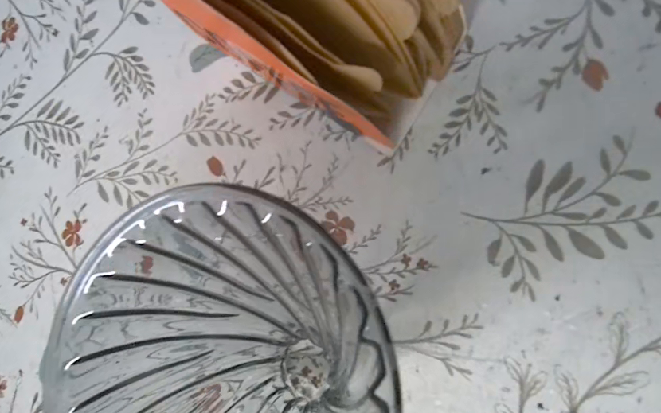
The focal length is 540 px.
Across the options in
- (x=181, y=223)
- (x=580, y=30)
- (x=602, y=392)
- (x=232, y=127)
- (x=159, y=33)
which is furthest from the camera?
(x=159, y=33)

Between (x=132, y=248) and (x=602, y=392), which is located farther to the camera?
(x=602, y=392)

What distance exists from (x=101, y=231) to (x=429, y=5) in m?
0.18

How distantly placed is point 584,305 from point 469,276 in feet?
0.13

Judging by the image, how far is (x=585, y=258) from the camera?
7.42 inches

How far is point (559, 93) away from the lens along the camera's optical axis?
0.20 metres

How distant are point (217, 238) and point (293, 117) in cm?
9.8

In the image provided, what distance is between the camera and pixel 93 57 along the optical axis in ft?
0.92

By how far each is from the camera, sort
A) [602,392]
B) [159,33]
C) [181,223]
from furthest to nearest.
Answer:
[159,33] → [602,392] → [181,223]

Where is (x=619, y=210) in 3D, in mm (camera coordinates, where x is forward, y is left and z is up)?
(188, -100, -2)

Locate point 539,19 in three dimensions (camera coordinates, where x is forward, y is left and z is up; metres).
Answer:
(0.208, -0.076, 0.062)

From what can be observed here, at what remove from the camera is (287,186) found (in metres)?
0.23

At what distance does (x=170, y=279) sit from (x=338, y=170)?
9.1 centimetres

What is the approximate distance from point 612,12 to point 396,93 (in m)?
0.08

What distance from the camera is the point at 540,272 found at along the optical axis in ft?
0.63

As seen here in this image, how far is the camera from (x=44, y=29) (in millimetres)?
294

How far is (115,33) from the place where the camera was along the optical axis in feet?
0.91

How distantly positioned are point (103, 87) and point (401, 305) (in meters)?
0.18

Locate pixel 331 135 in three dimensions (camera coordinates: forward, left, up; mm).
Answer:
(229, 0, 26)

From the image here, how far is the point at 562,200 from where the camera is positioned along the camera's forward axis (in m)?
0.20

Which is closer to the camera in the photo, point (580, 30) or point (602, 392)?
point (602, 392)

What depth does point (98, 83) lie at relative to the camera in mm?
276

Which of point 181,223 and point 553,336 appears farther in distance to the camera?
point 553,336
